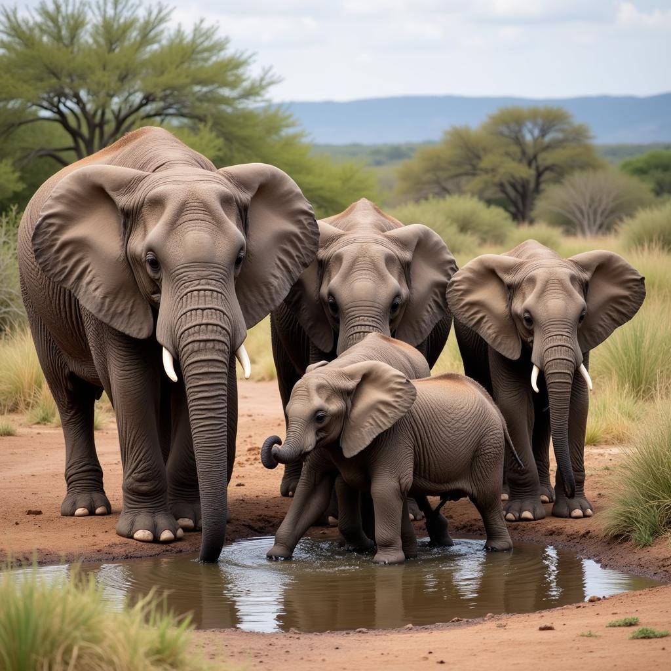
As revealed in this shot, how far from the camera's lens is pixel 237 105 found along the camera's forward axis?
236ft

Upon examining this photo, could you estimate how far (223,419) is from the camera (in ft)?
51.3

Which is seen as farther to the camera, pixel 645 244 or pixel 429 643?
pixel 645 244

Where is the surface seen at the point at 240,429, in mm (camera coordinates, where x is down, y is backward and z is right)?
(1067, -29047, -1074)

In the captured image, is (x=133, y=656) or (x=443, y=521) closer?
(x=133, y=656)

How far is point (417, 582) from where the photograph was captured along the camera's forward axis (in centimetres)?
1542

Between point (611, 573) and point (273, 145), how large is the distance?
184ft

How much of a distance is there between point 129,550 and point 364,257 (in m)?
3.16

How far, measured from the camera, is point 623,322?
67.1 feet

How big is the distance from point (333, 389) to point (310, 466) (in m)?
0.89

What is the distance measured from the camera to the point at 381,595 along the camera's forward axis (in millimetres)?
14789

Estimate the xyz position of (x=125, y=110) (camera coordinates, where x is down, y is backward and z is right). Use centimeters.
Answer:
(-624, -7094, -582)

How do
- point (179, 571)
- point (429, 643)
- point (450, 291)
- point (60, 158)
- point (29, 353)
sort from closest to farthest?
point (429, 643)
point (179, 571)
point (450, 291)
point (29, 353)
point (60, 158)

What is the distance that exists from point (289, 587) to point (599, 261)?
19.4 feet

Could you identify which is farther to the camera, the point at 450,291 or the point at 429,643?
the point at 450,291

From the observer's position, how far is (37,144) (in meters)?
69.1

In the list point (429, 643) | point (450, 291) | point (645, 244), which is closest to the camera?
point (429, 643)

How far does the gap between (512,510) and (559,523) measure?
0.57 meters

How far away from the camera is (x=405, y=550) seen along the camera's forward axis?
16.8 metres

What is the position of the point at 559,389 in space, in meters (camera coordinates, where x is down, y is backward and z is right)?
(0.38, -18.19, 1.59)

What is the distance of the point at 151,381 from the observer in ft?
56.7

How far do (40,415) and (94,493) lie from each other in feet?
32.3

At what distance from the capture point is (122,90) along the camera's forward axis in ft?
225
